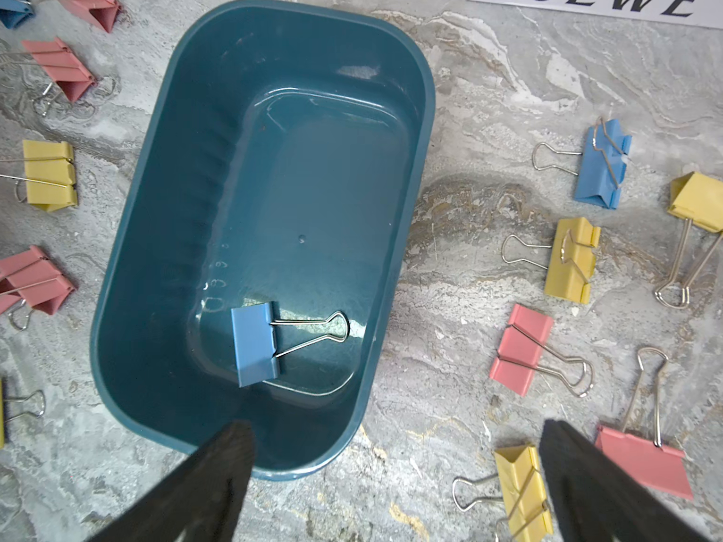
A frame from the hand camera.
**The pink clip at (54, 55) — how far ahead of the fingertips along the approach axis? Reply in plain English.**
Ignoring sideways offset, the pink clip at (54, 55) is ahead of the fingertips along the gripper's pointing direction by 24.3 centimetres.

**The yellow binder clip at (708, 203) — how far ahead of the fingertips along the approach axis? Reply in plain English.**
Ignoring sideways offset, the yellow binder clip at (708, 203) is ahead of the fingertips along the gripper's pointing direction by 13.9 centimetres.

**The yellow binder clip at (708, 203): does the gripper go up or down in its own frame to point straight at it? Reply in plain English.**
In the tool frame, pointing straight at the yellow binder clip at (708, 203) requires the gripper to move up.

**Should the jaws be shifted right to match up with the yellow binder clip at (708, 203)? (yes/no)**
Yes.

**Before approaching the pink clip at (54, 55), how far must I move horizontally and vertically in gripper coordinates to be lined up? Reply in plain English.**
The alignment correction needed for the pink clip at (54, 55) in the tool frame is 29.3 centimetres left and 11.1 centimetres up.

